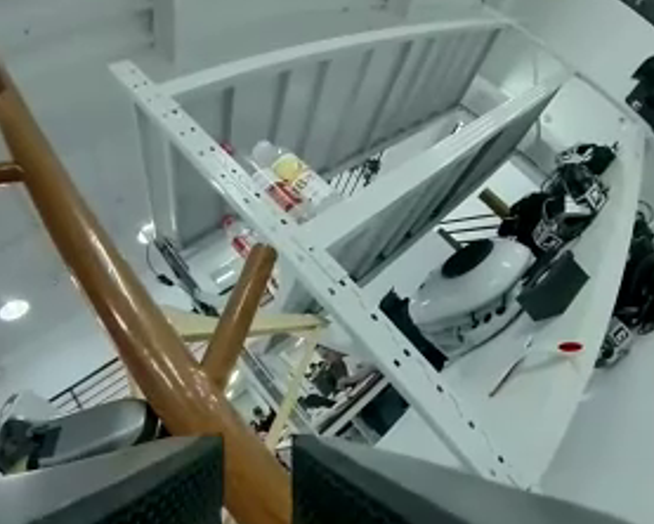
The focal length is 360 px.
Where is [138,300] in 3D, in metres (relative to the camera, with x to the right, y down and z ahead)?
(-0.097, 0.021, 0.166)

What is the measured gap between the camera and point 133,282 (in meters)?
0.173

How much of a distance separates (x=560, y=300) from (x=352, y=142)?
3.207 ft

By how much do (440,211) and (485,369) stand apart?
2.390 feet

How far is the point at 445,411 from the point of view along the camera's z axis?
407mm

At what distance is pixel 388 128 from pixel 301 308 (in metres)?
1.119

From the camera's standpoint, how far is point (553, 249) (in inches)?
41.89

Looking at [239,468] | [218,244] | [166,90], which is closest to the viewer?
[239,468]

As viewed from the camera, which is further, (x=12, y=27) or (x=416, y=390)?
(x=12, y=27)

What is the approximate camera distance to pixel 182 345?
0.540ft

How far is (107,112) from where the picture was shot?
4.786ft

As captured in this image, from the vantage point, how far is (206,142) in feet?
1.712

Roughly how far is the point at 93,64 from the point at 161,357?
1699 millimetres

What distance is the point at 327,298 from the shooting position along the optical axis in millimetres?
439

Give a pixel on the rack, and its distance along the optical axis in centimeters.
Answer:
[109,282], 16.5 centimeters

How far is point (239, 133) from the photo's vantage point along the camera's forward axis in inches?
33.64

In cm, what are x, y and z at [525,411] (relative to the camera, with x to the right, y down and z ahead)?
(30.8, 22.5, 50.5)

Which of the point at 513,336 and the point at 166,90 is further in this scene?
the point at 513,336
